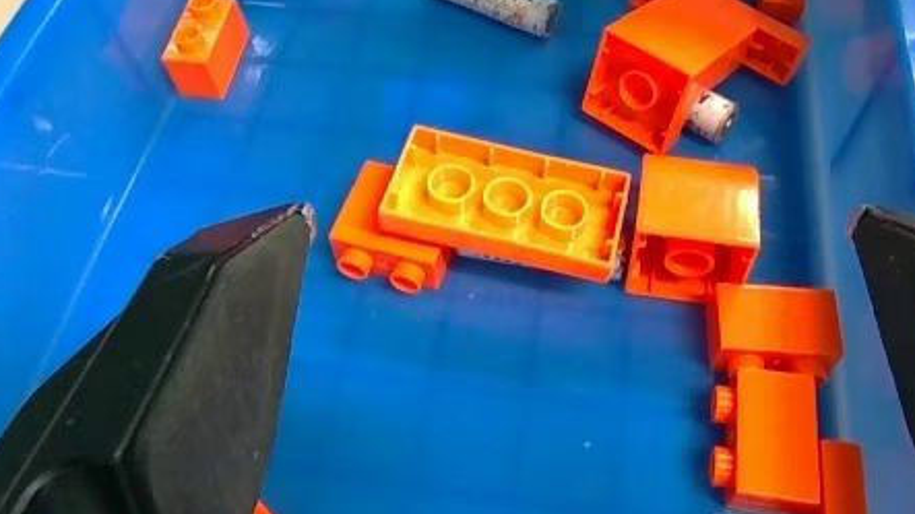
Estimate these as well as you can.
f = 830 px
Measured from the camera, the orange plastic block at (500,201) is 21.0 cm away.
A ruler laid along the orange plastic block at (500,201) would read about 5.9 cm.
